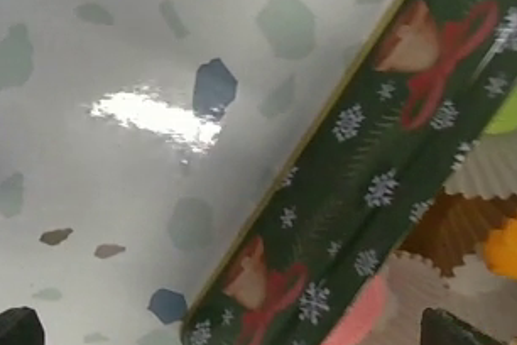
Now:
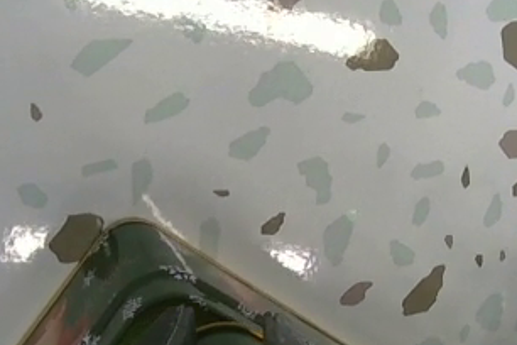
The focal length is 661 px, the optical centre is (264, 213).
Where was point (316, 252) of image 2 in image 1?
out of view
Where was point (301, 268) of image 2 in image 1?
out of view
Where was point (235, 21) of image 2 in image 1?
out of view
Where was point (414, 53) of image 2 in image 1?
out of view
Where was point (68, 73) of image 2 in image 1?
out of view
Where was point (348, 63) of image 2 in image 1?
out of view
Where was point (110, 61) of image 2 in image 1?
out of view
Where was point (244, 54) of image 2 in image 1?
out of view
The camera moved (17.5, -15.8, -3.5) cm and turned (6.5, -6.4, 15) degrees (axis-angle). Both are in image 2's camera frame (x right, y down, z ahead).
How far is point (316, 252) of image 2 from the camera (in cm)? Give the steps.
In image 1: out of view, so can't triangulate
Depth ≈ 24.4 cm
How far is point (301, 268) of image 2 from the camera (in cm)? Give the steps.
In image 1: out of view, so can't triangulate
Depth ≈ 24.4 cm
